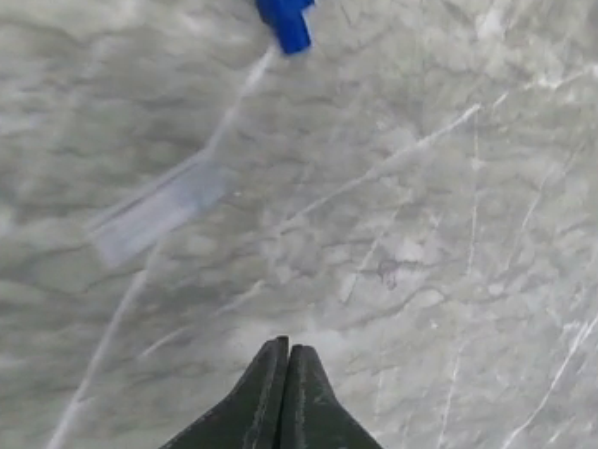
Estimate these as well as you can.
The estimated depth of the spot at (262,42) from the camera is 20.0 centimeters.
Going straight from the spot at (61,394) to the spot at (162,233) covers 5.5 centimeters.
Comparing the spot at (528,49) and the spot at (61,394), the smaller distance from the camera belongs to the spot at (61,394).
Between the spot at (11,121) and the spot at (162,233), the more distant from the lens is the spot at (162,233).
